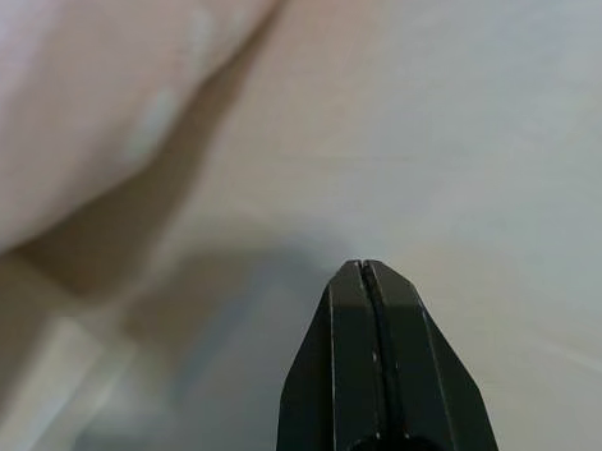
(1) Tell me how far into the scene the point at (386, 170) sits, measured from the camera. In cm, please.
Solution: That's 14.7 cm.
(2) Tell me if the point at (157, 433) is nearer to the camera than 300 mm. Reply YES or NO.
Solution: YES.
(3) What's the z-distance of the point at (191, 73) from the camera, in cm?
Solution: I'd say 13.2 cm.
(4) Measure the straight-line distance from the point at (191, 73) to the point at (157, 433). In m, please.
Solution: Around 0.091 m.
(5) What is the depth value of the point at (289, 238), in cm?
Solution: 14.3 cm or so.
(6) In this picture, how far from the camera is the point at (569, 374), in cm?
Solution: Close to 11.2 cm.
